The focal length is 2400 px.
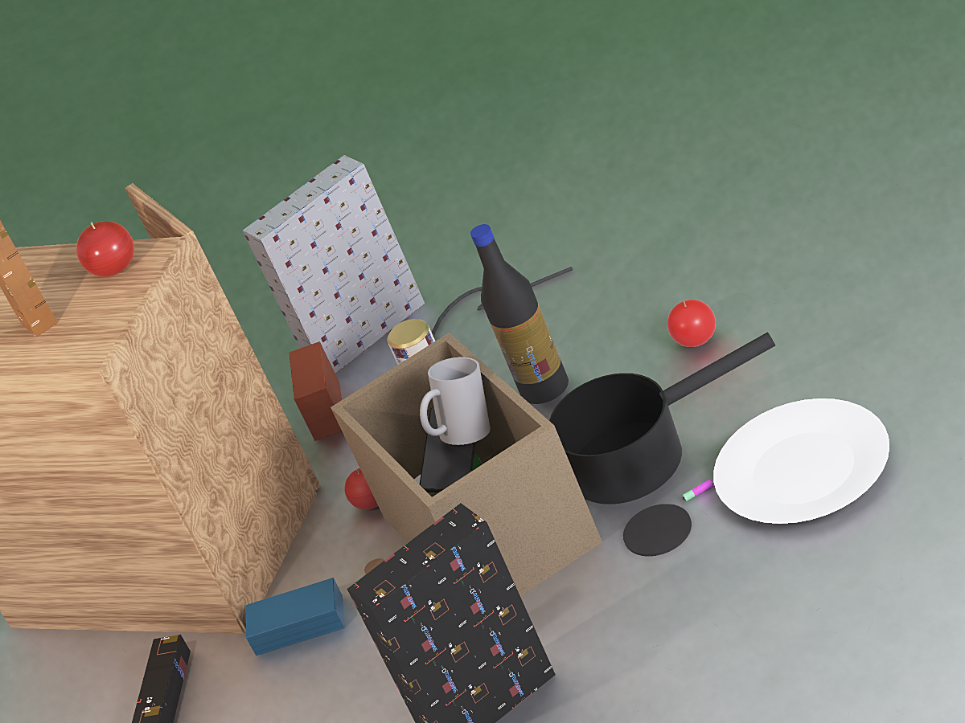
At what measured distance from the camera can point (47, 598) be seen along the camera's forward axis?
11.402ft

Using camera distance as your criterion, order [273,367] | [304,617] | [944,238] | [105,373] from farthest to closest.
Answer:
[273,367]
[944,238]
[304,617]
[105,373]

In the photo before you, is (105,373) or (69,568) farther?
(69,568)

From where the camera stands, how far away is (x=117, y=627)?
3471 millimetres

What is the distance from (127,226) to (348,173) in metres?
0.79

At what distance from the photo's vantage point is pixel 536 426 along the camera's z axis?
10.442 feet

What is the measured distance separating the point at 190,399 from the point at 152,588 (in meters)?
0.30

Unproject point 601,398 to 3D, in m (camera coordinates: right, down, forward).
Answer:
(0.169, 0.053, 3.422)

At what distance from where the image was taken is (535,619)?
10.526ft

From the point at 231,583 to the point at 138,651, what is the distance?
0.626 feet

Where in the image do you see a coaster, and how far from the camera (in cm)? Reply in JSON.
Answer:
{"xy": [657, 529], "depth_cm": 325.9}

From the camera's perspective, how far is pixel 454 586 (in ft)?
9.71

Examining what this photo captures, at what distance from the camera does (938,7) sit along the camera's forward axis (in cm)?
401.9

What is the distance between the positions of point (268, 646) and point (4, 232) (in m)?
0.68

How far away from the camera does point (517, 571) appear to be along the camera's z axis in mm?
3231

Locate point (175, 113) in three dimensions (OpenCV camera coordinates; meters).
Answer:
(-0.588, -0.475, 4.596)

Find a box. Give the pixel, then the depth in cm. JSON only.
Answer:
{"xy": [315, 390], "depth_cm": 361.4}

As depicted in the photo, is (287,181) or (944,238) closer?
(944,238)

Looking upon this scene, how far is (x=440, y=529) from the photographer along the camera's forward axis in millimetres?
2966
